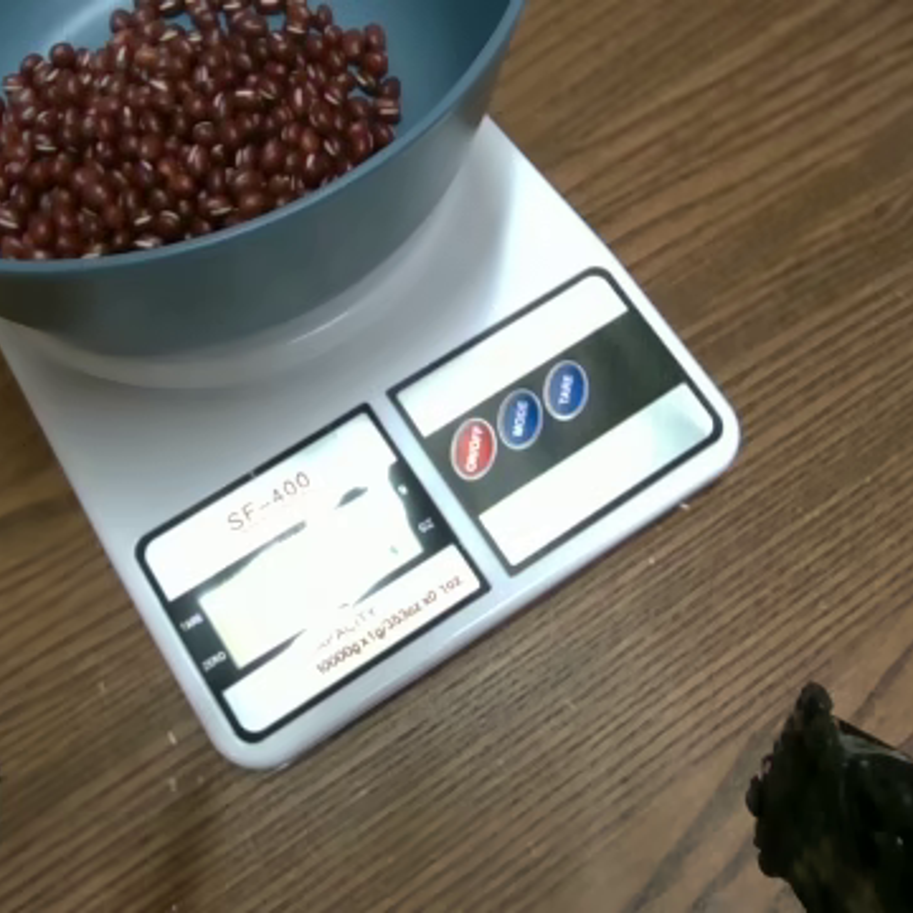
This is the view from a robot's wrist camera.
Prompt: How far away from the fingertips is the display near (313,566) in centimetres? Number only.
Response: 10.5

Prompt: How far away from the fingertips is the scale near (351,478) in centimetres? Number only.
Response: 11.4

